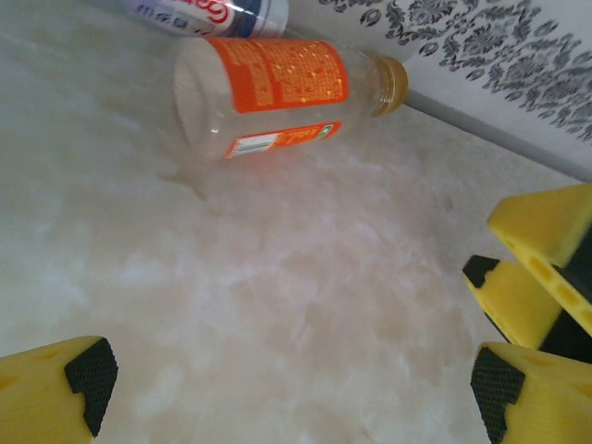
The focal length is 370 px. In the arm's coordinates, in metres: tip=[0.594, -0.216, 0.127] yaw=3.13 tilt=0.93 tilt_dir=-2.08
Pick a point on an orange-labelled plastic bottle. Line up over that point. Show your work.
Orange-labelled plastic bottle: at (278, 88)
Where the gripper would land: (178, 352)
Gap right in the picture ≈ 0.018 m
Gap up in the picture ≈ 0.120 m
Picture right, in the arm's axes = (cos(yaw), sin(yaw)) = (cos(3.13), sin(3.13)) = (-1.000, 0.012)
Picture up, in the arm's axes = (-sin(yaw), cos(yaw)) = (-0.012, -1.000)
Move = gap right × picture right + gap up × picture up = 0.018 × (-1.000, 0.012) + 0.120 × (-0.012, -1.000) = (-0.019, -0.120) m
Target = tip + move = (0.594, -0.216) + (-0.019, -0.120) = (0.575, -0.336) m
Distance to move = √((-0.019)² + (-0.120)²) = 0.121 m
Lined up already (within 0.02 m)? 0.121 ≥ 0.02, so no
